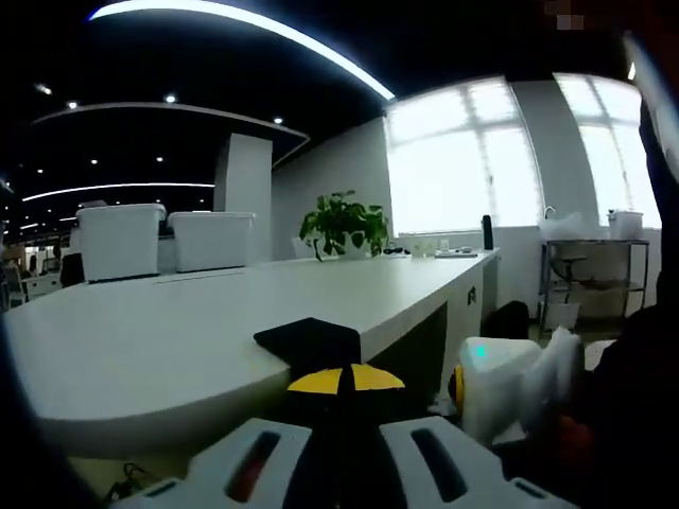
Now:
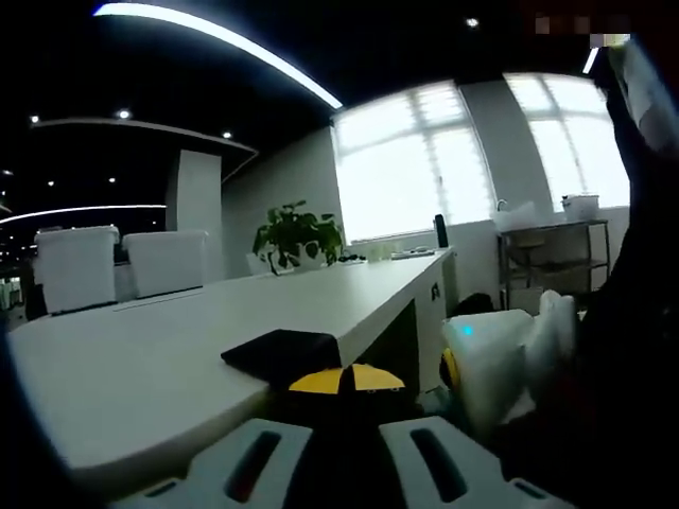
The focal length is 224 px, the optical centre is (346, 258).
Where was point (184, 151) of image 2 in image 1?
[234, 134]
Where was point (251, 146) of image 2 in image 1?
[303, 133]
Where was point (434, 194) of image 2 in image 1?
[484, 193]
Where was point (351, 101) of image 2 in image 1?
[403, 92]
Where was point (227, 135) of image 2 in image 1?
[278, 120]
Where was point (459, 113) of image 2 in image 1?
[512, 112]
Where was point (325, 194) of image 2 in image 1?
[375, 185]
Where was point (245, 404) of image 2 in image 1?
[264, 383]
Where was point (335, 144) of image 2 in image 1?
[388, 135]
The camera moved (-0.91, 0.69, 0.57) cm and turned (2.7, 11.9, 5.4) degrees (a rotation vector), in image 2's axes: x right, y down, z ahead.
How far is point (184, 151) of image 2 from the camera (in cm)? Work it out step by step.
In image 1: (234, 134)
Lens distortion: too large to triangulate
Depth ≈ 227.9 cm
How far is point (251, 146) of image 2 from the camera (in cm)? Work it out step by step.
In image 1: (303, 133)
Lens distortion: too large to triangulate
Depth ≈ 306.5 cm
